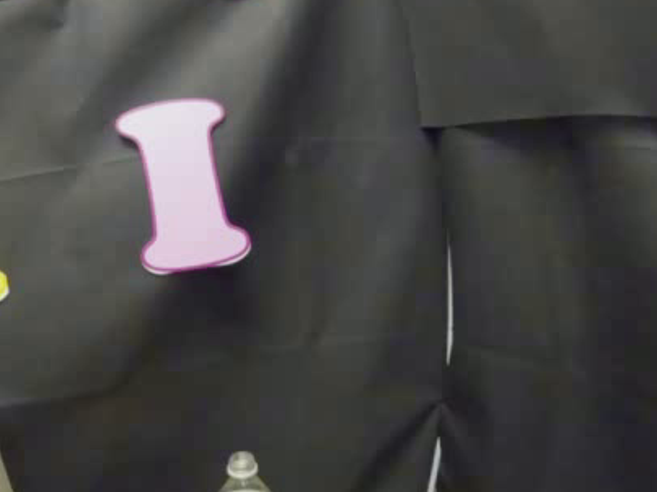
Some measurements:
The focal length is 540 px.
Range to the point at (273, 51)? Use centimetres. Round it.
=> around 84 cm
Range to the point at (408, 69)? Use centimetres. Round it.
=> around 94 cm
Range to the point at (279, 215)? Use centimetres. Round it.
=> around 84 cm
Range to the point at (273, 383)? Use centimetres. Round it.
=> around 83 cm
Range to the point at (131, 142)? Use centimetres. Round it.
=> around 75 cm
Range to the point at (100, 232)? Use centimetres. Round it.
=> around 73 cm
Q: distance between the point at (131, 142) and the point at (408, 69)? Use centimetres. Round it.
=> around 53 cm
